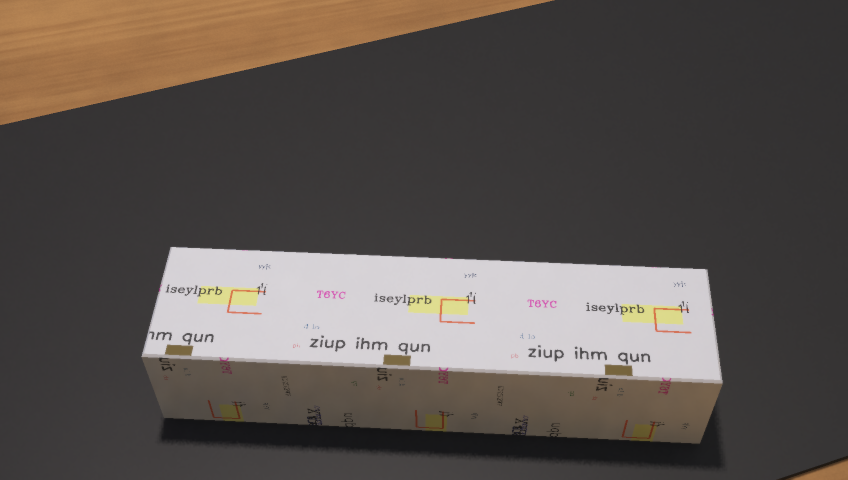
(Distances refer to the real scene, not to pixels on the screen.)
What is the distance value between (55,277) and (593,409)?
0.213m

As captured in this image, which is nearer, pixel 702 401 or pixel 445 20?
pixel 702 401

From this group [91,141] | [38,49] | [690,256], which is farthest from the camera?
[38,49]

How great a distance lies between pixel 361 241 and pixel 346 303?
72 mm

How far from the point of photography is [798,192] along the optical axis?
17.74 inches

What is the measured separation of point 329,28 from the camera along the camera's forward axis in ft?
1.715

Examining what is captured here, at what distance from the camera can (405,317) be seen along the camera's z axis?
36.2 cm

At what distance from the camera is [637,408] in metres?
0.361

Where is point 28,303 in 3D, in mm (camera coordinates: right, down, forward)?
(-151, 24, 417)

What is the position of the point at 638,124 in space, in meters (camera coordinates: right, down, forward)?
(0.094, -0.050, 0.477)

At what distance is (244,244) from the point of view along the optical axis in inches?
17.12

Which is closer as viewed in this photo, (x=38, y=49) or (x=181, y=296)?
(x=181, y=296)

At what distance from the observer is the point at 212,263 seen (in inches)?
14.86

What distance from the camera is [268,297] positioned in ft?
1.208

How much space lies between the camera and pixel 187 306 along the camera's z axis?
1.201ft

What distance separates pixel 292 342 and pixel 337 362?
0.017m

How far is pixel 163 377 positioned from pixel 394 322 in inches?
3.11
